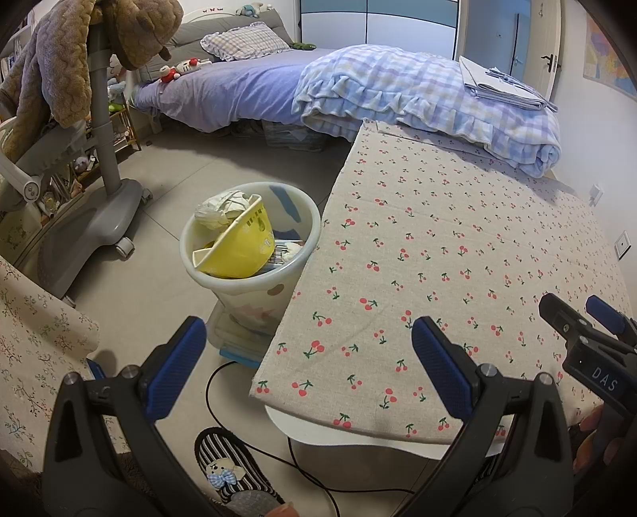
The range from the camera to the white plastic waste bin at x=315, y=223 is 294 millimetres.
From the viewpoint of this photo, the grey tiled floor at x=159, y=278 is 608 millimetres away.
The camera is separated from the crumpled whitish paper wad at x=221, y=207 by 316 millimetres.
Looking at the folded blue checked blanket at x=430, y=96 and the spot at pixel x=237, y=144, the camera sits closer to the folded blue checked blanket at x=430, y=96.
The yellow crushed carton at x=243, y=247 sits 284 millimetres from the camera.
